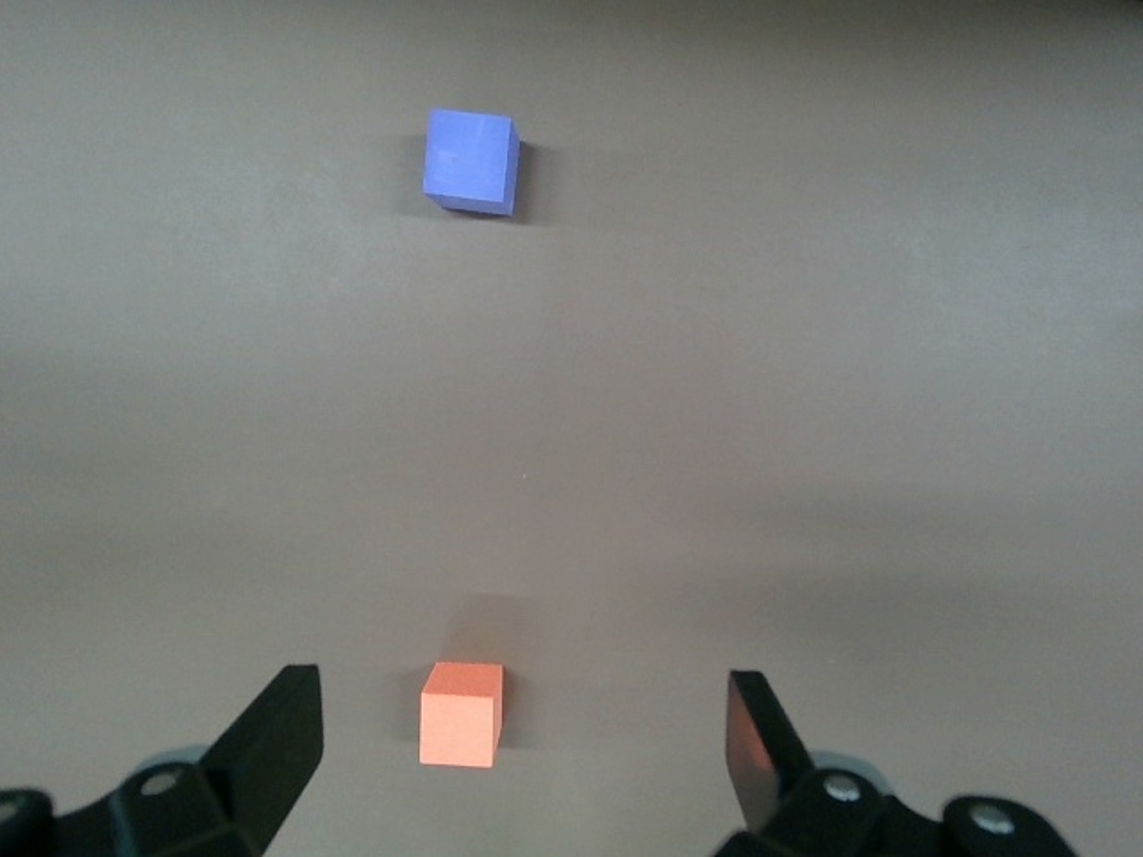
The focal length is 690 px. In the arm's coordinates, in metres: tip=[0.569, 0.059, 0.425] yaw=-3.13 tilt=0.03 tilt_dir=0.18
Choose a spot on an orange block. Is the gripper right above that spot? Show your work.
Orange block: pixel (461, 697)
Going straight down, the gripper lands at: (572, 440)
Offset right in the picture ~ -0.093 m
Offset up in the picture ~ -0.206 m
Picture right, in the arm's axes = (cos(yaw), sin(yaw)) = (cos(-3.13), sin(-3.13)) = (-1.000, -0.012)
Picture up, in the arm's axes = (-sin(yaw), cos(yaw)) = (0.012, -1.000)
Move = offset right * picture right + offset up * picture up = -0.093 * (-1.000, -0.012) + (-0.206) * (0.012, -1.000) = (0.091, 0.207) m
New position = tip + move = (0.569, 0.059) + (0.091, 0.207) = (0.660, 0.266) m
Length of the move = sqrt(0.091**2 + 0.207**2) = 0.226 m
Lined up (within 0.02 m)? 0.226 >= 0.02, so no
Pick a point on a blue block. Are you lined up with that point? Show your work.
Blue block: pixel (470, 147)
Going straight down, the gripper lands at: (572, 440)
Offset right in the picture ~ -0.069 m
Offset up in the picture ~ 0.225 m
Picture right, in the arm's axes = (cos(yaw), sin(yaw)) = (cos(-3.13), sin(-3.13)) = (-1.000, -0.012)
Picture up, in the arm's axes = (-sin(yaw), cos(yaw)) = (0.012, -1.000)
Move = offset right * picture right + offset up * picture up = -0.069 * (-1.000, -0.012) + 0.225 * (0.012, -1.000) = (0.072, -0.224) m
New position = tip + move = (0.569, 0.059) + (0.072, -0.224) = (0.641, -0.165) m
Length of the move = sqrt(0.072**2 + (-0.224)**2) = 0.235 m
Lined up (within 0.02 m)? 0.235 >= 0.02, so no
